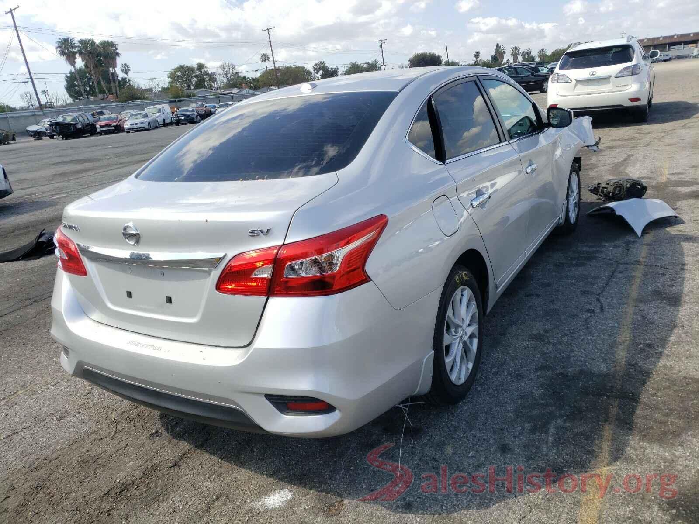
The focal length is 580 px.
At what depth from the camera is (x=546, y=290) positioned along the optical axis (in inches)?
178

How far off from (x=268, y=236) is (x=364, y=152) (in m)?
0.75

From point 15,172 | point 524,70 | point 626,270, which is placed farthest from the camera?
point 524,70

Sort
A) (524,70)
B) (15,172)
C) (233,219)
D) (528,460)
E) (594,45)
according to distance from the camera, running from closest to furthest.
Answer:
(233,219) → (528,460) → (594,45) → (15,172) → (524,70)

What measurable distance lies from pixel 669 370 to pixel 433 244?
1669 mm

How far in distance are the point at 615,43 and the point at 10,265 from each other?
494 inches

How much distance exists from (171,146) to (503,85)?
2477 millimetres

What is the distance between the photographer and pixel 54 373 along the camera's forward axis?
390cm

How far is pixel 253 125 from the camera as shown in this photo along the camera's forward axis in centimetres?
323

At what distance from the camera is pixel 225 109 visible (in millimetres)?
3719

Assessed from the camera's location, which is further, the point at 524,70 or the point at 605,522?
the point at 524,70

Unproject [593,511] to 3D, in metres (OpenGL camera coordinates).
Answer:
(0.96, -0.99, -2.27)

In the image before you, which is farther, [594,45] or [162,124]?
[162,124]

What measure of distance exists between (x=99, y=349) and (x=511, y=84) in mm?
3526

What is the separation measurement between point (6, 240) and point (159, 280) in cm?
678

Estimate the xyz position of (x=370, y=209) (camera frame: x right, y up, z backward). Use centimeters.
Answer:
(9, 22, -236)

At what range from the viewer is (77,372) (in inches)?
110

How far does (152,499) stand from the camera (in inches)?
103

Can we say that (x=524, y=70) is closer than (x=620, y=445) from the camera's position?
No

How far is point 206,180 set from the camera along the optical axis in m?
2.74

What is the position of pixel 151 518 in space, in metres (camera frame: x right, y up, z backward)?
(-0.86, -1.11, -2.50)

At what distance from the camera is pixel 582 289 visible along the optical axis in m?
4.49

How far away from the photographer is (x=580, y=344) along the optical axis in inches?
142
